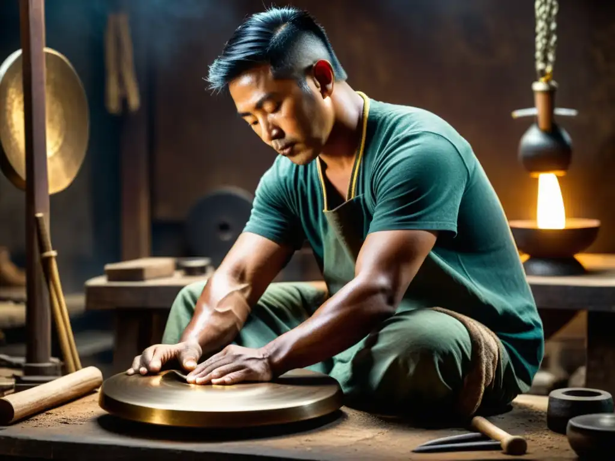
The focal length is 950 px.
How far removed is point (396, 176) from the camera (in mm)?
3285

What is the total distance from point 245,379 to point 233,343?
19.8 inches

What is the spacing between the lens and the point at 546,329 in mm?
5301

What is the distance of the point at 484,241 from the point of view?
3.54 m

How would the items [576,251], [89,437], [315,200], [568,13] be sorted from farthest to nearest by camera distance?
[568,13] → [576,251] → [315,200] → [89,437]

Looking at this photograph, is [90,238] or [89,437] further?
[90,238]

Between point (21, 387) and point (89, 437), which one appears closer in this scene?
point (89, 437)

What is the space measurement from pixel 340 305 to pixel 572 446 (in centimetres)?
86

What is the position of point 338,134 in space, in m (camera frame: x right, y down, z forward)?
(0.12, -0.36, 3.58)

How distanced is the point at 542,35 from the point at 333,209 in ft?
8.09

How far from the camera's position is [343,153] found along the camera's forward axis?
360 centimetres

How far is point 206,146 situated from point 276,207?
3.80m

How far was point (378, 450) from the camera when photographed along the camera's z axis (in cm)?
296

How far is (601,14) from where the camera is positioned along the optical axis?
6711 millimetres

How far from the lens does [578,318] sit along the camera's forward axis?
686cm

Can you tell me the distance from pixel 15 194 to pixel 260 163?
1.86 m

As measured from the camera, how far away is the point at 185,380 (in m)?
3.28

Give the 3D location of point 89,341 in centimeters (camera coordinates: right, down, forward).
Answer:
(-160, 82, 702)

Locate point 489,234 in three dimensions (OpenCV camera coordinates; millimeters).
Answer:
(676, 15, 3543)

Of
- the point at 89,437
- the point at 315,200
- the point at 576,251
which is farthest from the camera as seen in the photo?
the point at 576,251

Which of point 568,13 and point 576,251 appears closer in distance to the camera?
point 576,251

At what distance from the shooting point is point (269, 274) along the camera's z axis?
382 centimetres

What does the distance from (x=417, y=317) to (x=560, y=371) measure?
3297 millimetres
